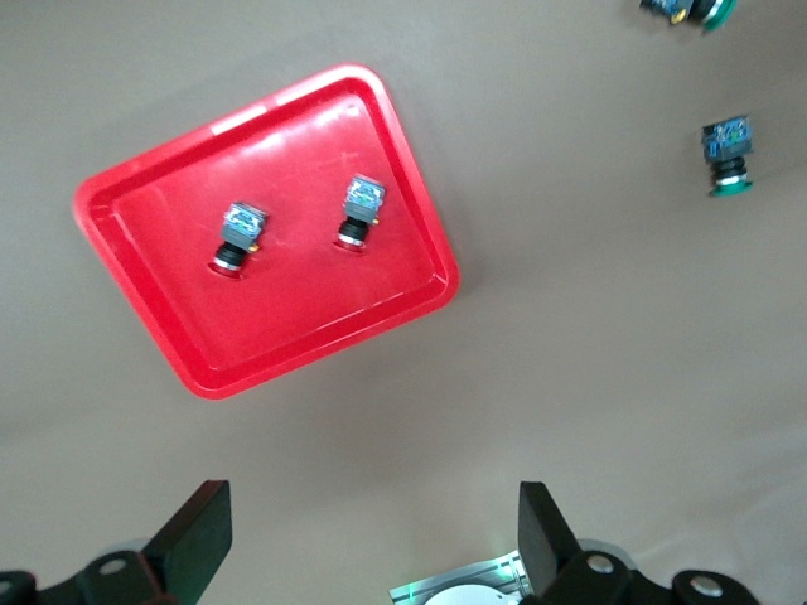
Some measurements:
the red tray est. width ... 33 cm
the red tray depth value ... 52 cm
